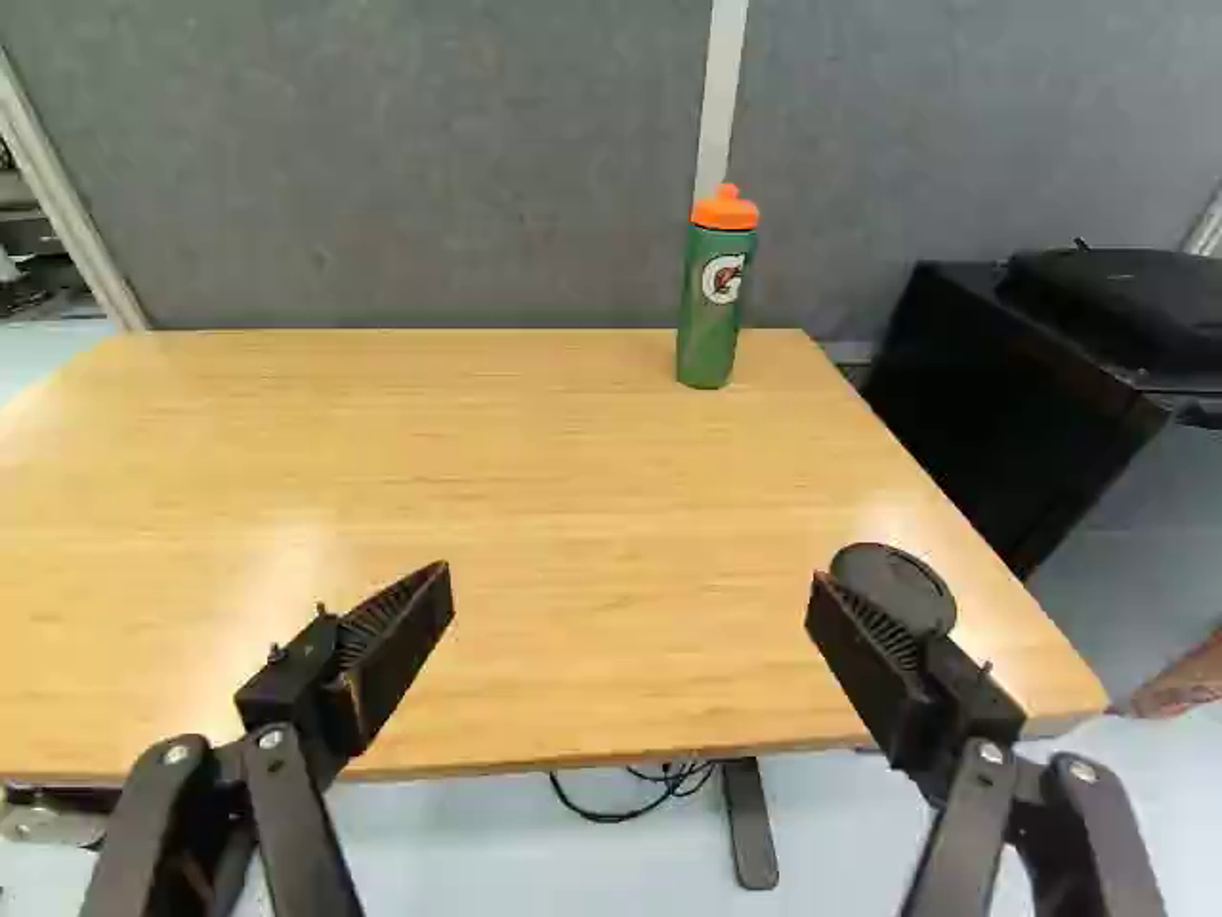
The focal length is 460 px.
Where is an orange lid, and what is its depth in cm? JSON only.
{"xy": [722, 211], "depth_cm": 45.7}
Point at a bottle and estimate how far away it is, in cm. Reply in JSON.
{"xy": [718, 253], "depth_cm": 47.5}
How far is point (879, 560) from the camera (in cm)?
37.5
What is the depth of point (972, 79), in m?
0.567
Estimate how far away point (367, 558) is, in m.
0.371
